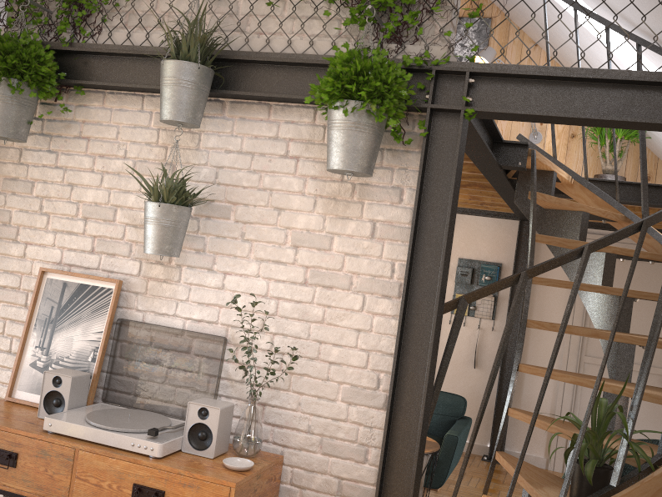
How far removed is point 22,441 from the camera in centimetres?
276

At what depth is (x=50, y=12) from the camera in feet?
11.0

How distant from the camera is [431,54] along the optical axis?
277cm

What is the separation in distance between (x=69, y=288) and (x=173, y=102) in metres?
0.97

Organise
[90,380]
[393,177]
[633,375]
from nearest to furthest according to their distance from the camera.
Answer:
[393,177] → [90,380] → [633,375]

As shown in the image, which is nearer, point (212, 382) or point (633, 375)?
point (212, 382)

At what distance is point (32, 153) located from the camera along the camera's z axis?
3379 mm

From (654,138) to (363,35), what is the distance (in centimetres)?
451

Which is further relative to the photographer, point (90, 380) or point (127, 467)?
point (90, 380)

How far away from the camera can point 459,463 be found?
6884mm

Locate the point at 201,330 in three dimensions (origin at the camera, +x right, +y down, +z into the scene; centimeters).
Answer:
(-53, 34, 306)

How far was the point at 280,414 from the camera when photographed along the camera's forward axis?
2.94 meters

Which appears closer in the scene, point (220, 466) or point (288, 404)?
point (220, 466)

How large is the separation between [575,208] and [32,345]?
115 inches

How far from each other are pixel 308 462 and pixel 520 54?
220 inches

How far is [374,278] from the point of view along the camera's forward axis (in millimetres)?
2843

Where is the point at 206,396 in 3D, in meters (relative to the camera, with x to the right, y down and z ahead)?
(-0.50, 0.60, 3.01)

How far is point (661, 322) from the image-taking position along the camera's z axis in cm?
288

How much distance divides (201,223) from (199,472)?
1.03 m

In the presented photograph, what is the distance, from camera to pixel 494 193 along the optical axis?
5711mm

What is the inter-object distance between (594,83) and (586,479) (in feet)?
5.12

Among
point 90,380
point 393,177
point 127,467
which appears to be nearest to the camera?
point 127,467

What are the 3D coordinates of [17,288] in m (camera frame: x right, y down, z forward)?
(-1.41, 0.18, 3.37)
